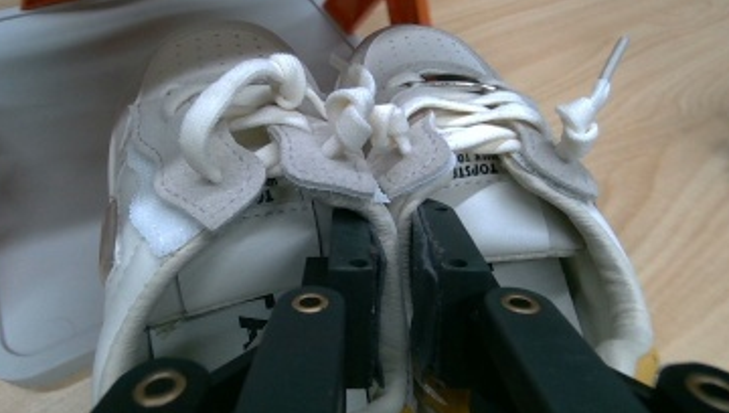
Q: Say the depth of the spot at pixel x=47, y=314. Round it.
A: Roughly 7 in.
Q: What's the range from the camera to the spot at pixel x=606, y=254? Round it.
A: 5 in from the camera.
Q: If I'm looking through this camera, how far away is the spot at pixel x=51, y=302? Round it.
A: Depth: 7 in.
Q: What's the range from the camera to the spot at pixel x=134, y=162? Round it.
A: Its depth is about 4 in.
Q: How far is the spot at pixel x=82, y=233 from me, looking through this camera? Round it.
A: I'd estimate 8 in.
